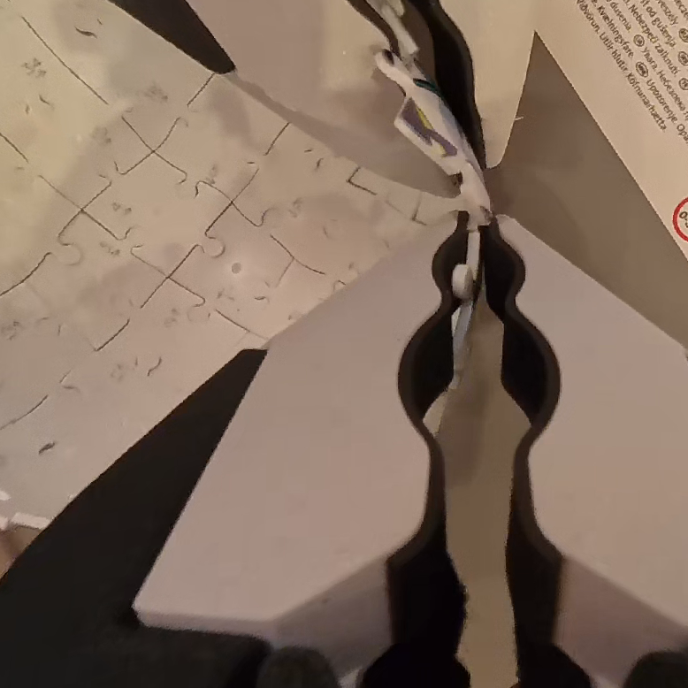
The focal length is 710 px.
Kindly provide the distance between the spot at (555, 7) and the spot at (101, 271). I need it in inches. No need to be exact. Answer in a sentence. Between the spot at (555, 7) and the spot at (101, 271), the distance is 5 in.
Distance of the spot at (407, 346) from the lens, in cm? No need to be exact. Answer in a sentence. The spot at (407, 346) appears at a camera distance of 10 cm.
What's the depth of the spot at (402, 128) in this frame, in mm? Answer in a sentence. The estimated depth of the spot at (402, 128) from the camera is 122 mm.
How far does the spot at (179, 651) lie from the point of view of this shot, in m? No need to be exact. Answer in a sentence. In this image, the depth of the spot at (179, 651) is roughly 0.07 m.
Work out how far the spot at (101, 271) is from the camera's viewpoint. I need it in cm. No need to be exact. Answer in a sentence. The camera sees the spot at (101, 271) at a depth of 20 cm.
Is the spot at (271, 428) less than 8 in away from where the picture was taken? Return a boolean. true
